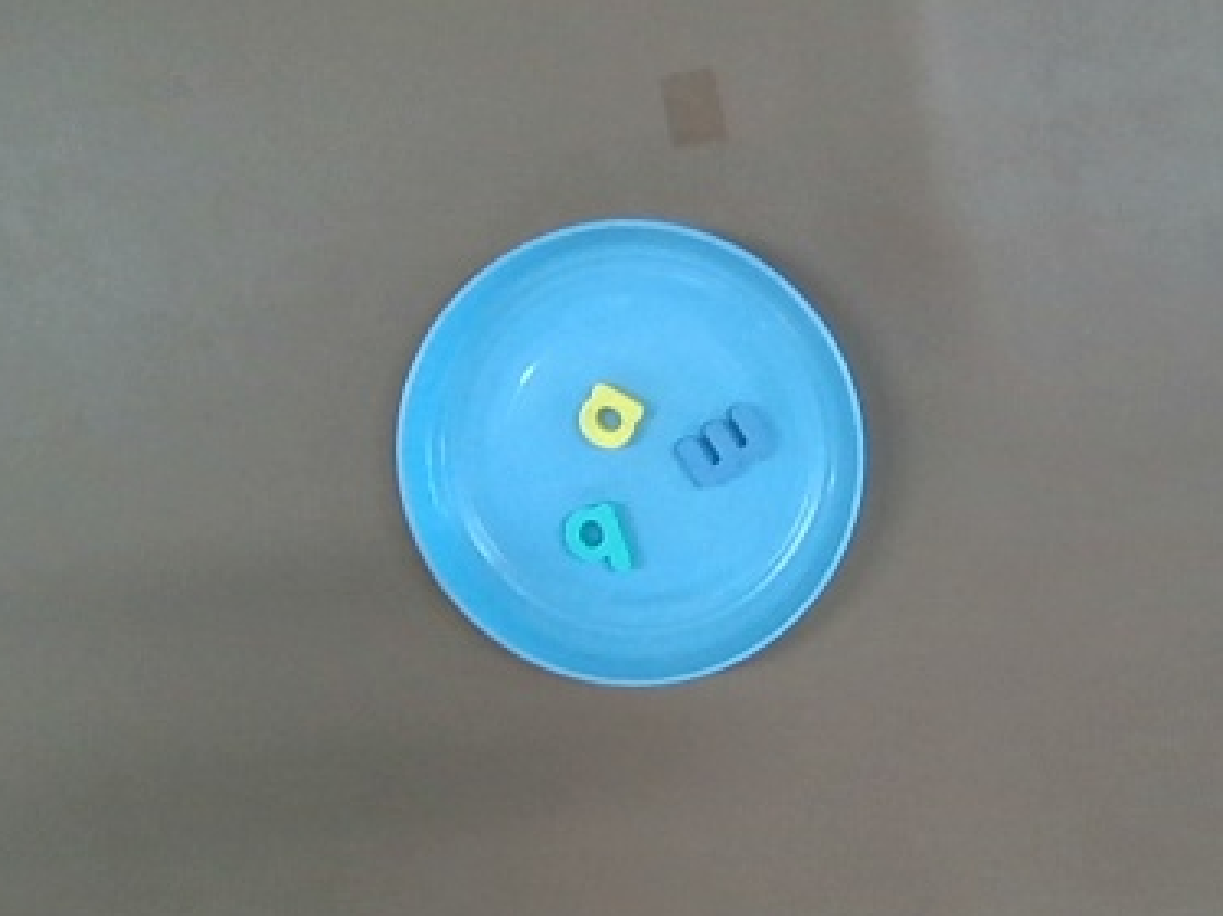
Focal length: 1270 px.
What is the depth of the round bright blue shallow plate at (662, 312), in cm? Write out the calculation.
Physical size ≈ 19.7 cm
Edges: (465, 287), (795, 617)
Size in the image = √((795 - 465)² + (617 - 287)²) = 467 px
Distance from the camera = focal length · physical size / size in the image = 1270 · 19.7 / 467 = 53.6 cm
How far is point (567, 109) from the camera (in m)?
0.538
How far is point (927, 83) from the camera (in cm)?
53.6
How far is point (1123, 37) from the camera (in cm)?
53.3
